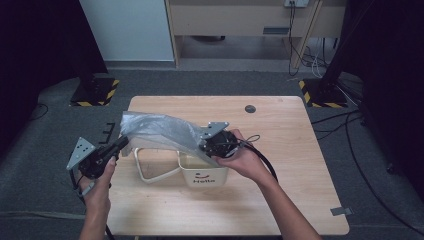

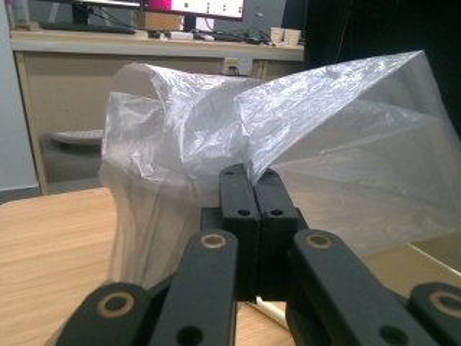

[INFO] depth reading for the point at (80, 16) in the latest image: 1.58 m.
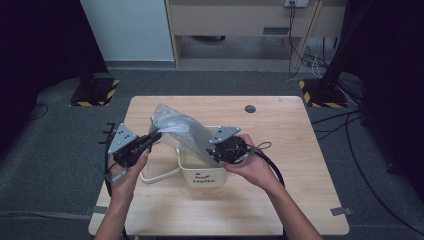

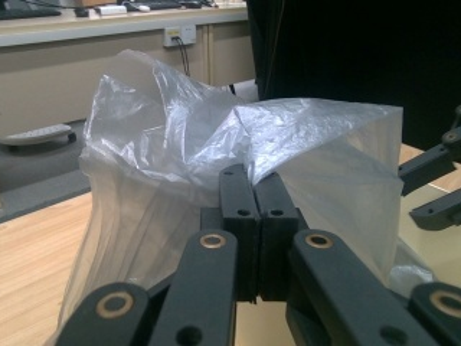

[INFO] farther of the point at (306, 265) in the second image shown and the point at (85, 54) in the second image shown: The point at (85, 54) in the second image shown.
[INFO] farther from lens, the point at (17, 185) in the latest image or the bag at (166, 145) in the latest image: The point at (17, 185) in the latest image.
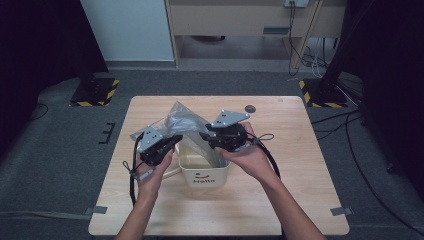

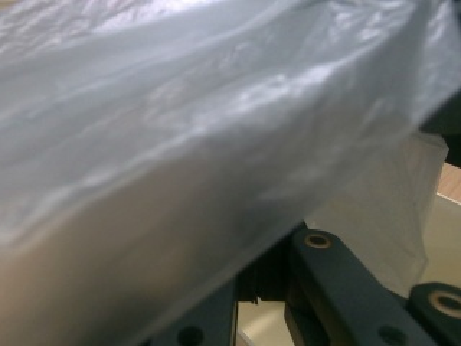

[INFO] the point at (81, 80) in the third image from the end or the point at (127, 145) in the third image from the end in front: The point at (127, 145) in the third image from the end.
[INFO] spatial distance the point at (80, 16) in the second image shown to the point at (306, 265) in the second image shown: 1.90 m.
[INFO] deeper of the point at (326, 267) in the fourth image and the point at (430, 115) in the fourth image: The point at (430, 115) in the fourth image.
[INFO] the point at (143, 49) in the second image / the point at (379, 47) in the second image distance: 1.03 m.
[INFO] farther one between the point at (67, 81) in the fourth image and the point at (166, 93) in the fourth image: The point at (67, 81) in the fourth image.
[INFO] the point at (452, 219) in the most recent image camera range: 0.20 m.
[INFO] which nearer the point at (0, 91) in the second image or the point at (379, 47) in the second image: The point at (0, 91) in the second image.
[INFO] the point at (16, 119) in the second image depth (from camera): 1.23 m.
